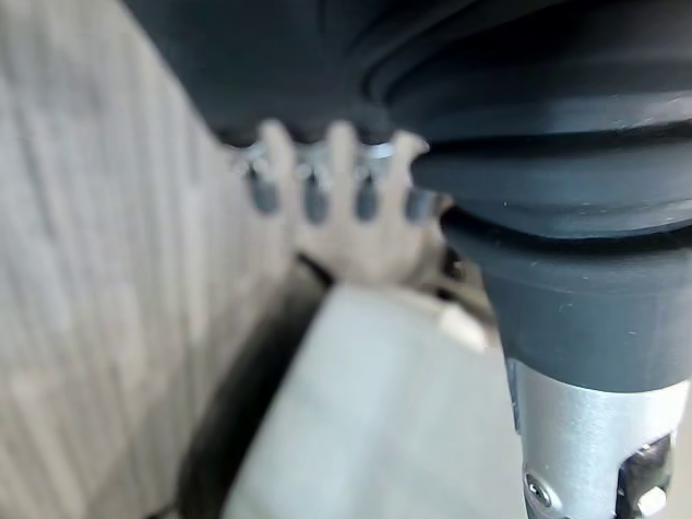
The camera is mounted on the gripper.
Operator: What's the difference between how far the surface at (293, 114) is and how far the surface at (357, 27) is from the camera?
Robot: The front-to-back separation from the surface at (357, 27) back to the surface at (293, 114) is 0.035 meters.
Operator: how far away is the surface at (603, 464) from the camera in this shot
Robot: The image puts the surface at (603, 464) at a depth of 0.089 meters.
Operator: What's the depth to the surface at (610, 391)?
Robot: The surface at (610, 391) sits 0.075 meters from the camera.
Operator: Give me the range from the camera to the surface at (536, 393).
Robot: The depth of the surface at (536, 393) is 0.092 meters.
Operator: Give the depth of the surface at (456, 229) relative to the camera.
Robot: The image puts the surface at (456, 229) at a depth of 0.081 meters.
